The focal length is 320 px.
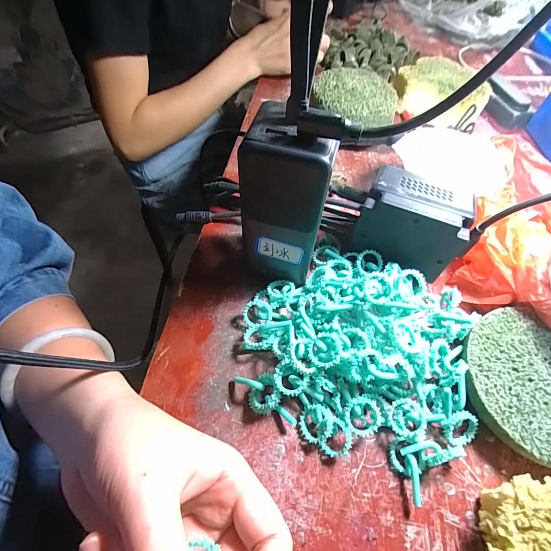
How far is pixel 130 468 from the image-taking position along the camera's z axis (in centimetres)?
13.8

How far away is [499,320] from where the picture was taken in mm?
241

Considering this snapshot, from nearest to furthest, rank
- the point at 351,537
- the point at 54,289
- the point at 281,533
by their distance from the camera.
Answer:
the point at 281,533 < the point at 351,537 < the point at 54,289

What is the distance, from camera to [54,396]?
191mm

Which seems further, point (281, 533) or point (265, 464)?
point (265, 464)

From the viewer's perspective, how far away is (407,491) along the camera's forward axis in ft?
0.646

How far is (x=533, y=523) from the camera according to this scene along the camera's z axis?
163 millimetres

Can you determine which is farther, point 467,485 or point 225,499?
point 467,485

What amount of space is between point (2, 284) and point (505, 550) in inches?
14.37

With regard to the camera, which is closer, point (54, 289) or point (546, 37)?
point (54, 289)

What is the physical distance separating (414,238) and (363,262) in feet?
0.143

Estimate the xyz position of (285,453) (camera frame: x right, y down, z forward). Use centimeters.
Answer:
(0.7, 11.5, 20.5)

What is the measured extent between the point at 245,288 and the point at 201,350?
63 mm

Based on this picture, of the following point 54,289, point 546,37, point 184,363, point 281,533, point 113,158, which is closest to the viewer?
point 281,533

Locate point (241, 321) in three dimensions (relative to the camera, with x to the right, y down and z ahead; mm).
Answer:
(-27, 37, 254)

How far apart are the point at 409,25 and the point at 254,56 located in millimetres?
436

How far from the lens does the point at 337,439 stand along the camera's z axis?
0.692ft

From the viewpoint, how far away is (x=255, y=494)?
15.9 cm

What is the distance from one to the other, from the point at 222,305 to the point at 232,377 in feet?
0.199

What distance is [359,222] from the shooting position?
25.6 cm

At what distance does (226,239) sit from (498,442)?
263 mm

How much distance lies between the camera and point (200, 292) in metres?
0.269

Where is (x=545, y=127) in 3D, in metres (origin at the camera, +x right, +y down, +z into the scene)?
(0.353, -0.194, 0.414)
